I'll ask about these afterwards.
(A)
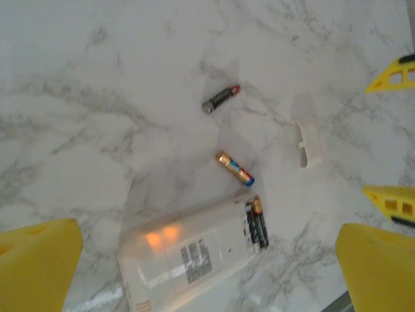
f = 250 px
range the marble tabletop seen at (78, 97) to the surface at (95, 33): 48 mm
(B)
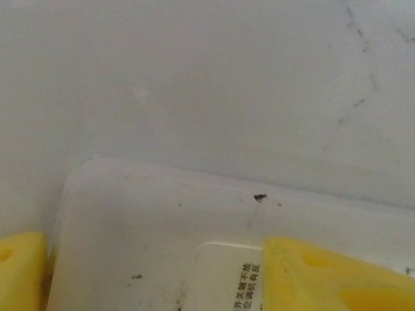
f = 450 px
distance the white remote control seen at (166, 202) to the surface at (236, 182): 24 mm
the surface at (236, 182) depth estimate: 105 mm
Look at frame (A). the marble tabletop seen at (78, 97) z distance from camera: 161 mm
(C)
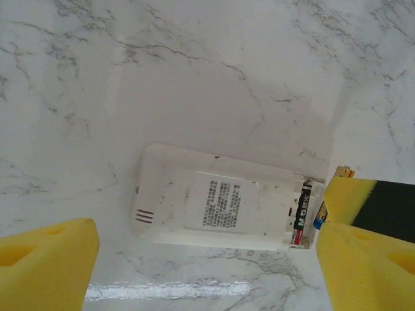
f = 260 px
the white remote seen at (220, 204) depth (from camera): 146 mm
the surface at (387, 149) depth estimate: 219 mm
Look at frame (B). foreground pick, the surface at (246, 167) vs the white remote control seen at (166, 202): The white remote control seen at (166, 202)
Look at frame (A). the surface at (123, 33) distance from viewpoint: 182 mm
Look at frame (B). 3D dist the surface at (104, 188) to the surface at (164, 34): 36 mm
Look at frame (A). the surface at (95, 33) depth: 171 mm
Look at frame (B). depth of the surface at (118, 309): 84 mm
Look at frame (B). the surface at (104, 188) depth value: 83 mm
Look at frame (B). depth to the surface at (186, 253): 88 mm
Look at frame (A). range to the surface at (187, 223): 179 mm
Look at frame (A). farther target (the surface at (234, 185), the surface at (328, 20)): The surface at (328, 20)
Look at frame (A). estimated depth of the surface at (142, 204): 178 mm
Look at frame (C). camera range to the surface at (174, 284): 158 mm
